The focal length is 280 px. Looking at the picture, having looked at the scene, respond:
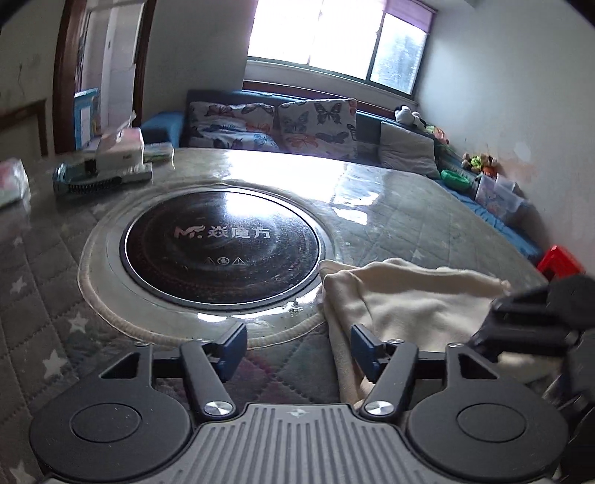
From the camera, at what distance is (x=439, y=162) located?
2.284 meters

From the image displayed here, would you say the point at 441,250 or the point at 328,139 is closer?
the point at 441,250

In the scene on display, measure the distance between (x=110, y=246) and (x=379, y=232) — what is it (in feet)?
1.136

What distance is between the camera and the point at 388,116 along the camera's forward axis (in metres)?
2.437

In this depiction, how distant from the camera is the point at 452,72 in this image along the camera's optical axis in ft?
6.769

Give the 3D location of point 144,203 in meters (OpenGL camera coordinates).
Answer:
(-0.210, 0.081, -0.330)

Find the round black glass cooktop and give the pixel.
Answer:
(222,246)

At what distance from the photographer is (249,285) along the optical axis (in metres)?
0.250

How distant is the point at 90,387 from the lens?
2.18 inches

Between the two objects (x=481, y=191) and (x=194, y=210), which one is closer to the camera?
(x=194, y=210)

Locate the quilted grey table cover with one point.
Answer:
[44, 298]

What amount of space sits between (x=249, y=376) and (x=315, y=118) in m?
2.015

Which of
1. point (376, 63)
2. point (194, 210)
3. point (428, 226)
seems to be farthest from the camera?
point (376, 63)

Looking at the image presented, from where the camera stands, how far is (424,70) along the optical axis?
244.8 cm

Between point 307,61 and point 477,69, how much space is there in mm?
1748

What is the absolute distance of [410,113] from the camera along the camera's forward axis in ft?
6.970

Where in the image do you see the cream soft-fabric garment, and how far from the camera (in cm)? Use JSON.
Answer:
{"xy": [405, 298], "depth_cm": 23.4}

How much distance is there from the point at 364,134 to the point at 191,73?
147.0 centimetres

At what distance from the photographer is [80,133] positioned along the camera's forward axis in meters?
2.129

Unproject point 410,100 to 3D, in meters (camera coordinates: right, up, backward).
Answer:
(1.335, 1.926, -2.670)
